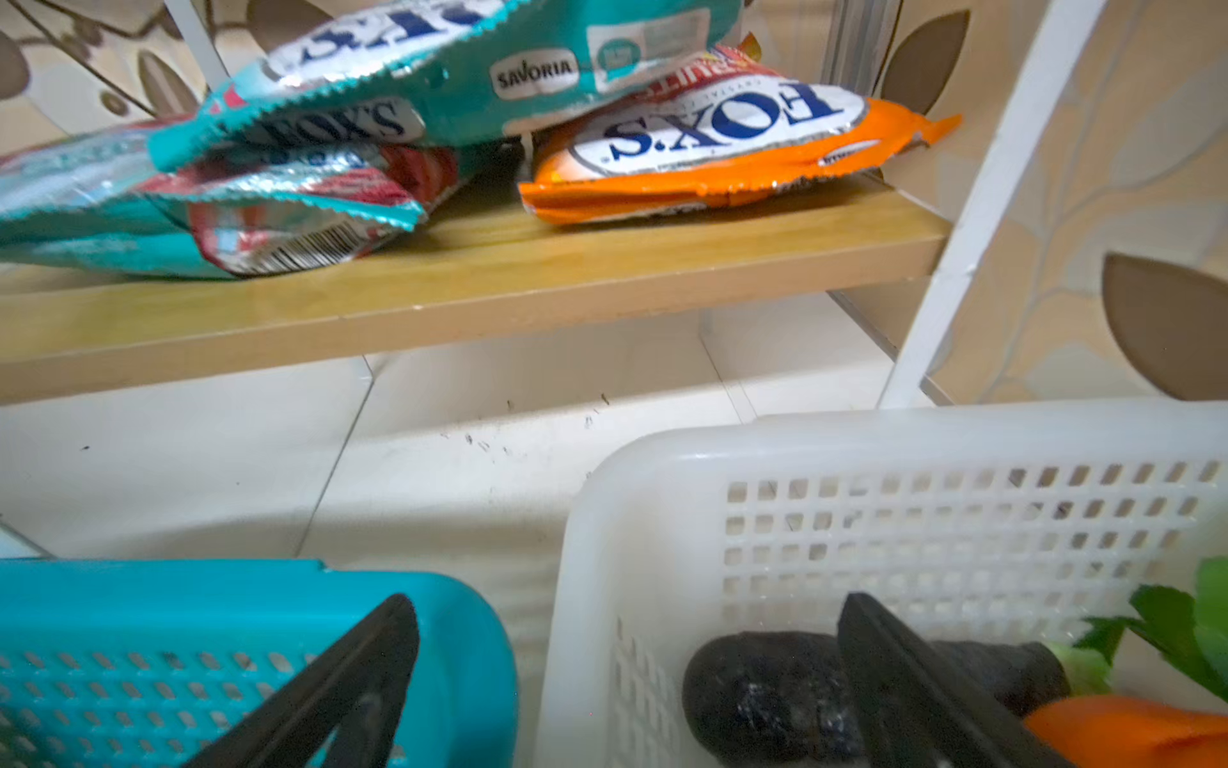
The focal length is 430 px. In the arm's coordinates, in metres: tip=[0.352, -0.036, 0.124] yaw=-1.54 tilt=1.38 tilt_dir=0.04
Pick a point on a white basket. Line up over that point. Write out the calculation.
White basket: at (999, 518)
Going straight down, the gripper lands at: (628, 673)
Error right in the image ~ 0.130 m
Error up in the image ~ 0.046 m
Image right, in the arm's axes = (cos(yaw), sin(yaw)) = (cos(-1.54), sin(-1.54)) = (0.031, -1.000)
Image up, in the arm's axes = (-sin(yaw), cos(yaw)) = (1.000, 0.031)
Move = error right * image right + error up * image up = 0.130 * (0.031, -1.000) + 0.046 * (1.000, 0.031) = (0.050, -0.129) m
New position = tip + move = (0.352, -0.036) + (0.050, -0.129) = (0.402, -0.165) m
Length of the move = sqrt(0.050**2 + (-0.129)**2) = 0.138 m
Lined up before the move (within 0.02 m)? 0.138 >= 0.02, so no
